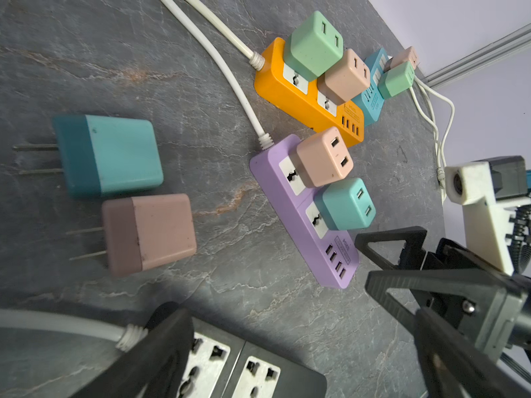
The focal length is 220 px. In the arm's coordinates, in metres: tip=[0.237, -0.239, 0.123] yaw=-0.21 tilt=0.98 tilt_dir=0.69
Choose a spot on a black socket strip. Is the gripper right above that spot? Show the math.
Black socket strip: at (251, 375)
Going straight down, the gripper lands at: (197, 294)
Error right in the image ≈ 0.031 m
Error up in the image ≈ -0.051 m
Image right, in the arm's axes = (cos(yaw), sin(yaw)) = (cos(-0.21), sin(-0.21)) = (0.978, -0.208)
Image up, in the arm's axes = (-sin(yaw), cos(yaw)) = (0.208, 0.978)
Move = error right × image right + error up × image up = 0.031 × (0.978, -0.208) + (-0.051) × (0.208, 0.978) = (0.020, -0.056) m
Goal = tip + move = (0.237, -0.239) + (0.020, -0.056) = (0.257, -0.295) m
Length of the move = √(0.020² + (-0.056)²) = 0.059 m
Lined up (within 0.02 m)? 0.059 ≥ 0.02, so no
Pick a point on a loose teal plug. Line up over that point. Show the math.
Loose teal plug: at (110, 155)
Going straight down, the gripper lands at: (197, 294)
Error right in the image ≈ -0.066 m
Error up in the image ≈ 0.079 m
Image right, in the arm's axes = (cos(yaw), sin(yaw)) = (cos(-0.21), sin(-0.21)) = (0.978, -0.208)
Image up, in the arm's axes = (-sin(yaw), cos(yaw)) = (0.208, 0.978)
Move = error right × image right + error up × image up = -0.066 × (0.978, -0.208) + 0.079 × (0.208, 0.978) = (-0.048, 0.091) m
Goal = tip + move = (0.237, -0.239) + (-0.048, 0.091) = (0.189, -0.148) m
Length of the move = √((-0.048)² + 0.091²) = 0.103 m
Lined up to begin with (within 0.02 m)? 0.103 ≥ 0.02, so no
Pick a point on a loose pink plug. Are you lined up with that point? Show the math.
Loose pink plug: at (151, 234)
Going straight down, the gripper lands at: (197, 294)
Error right in the image ≈ -0.040 m
Error up in the image ≈ 0.040 m
Image right, in the arm's axes = (cos(yaw), sin(yaw)) = (cos(-0.21), sin(-0.21)) = (0.978, -0.208)
Image up, in the arm's axes = (-sin(yaw), cos(yaw)) = (0.208, 0.978)
Move = error right × image right + error up × image up = -0.040 × (0.978, -0.208) + 0.040 × (0.208, 0.978) = (-0.031, 0.047) m
Goal = tip + move = (0.237, -0.239) + (-0.031, 0.047) = (0.206, -0.192) m
Length of the move = √((-0.031)² + 0.047²) = 0.056 m
Lined up (within 0.02 m)? 0.056 ≥ 0.02, so no
